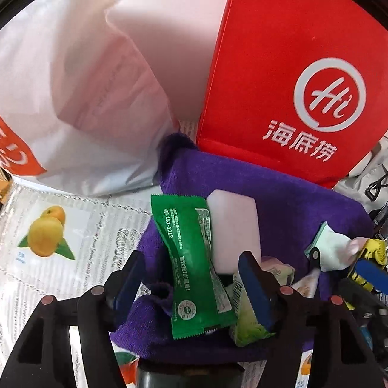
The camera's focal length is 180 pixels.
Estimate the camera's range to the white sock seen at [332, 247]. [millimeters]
188 mm.
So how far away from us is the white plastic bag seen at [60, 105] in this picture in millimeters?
67 mm.
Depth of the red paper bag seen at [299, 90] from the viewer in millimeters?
122 mm.
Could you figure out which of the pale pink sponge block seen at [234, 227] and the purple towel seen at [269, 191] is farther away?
The purple towel.
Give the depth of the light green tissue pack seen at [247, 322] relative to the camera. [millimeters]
118 mm.
